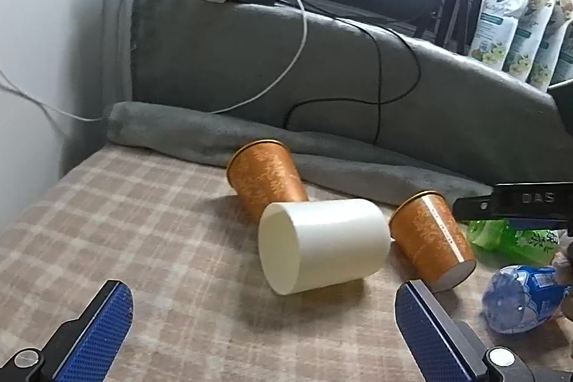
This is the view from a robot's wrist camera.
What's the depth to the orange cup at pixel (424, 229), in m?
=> 0.315 meters.
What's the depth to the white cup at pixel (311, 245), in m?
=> 0.252 meters.
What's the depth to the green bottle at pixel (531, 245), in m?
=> 0.341 meters.
